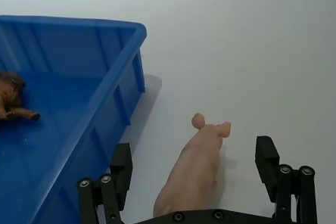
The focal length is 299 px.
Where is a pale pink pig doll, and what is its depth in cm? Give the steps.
Location: (197, 167)
Edge pixels: (175, 163), (217, 177)
Span in the image = sqrt((217 - 175)**2 + (177 - 163)**2) = 44 px
True span ~ 3.1 cm
Distance from the camera = focal length * true span / span in the image = 299 * 3.1 / 44 = 21.1 cm
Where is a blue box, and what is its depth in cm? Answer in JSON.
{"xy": [58, 25], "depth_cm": 30.0}
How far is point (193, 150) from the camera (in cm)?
20.5
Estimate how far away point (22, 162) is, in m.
0.251
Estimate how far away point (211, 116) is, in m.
0.288
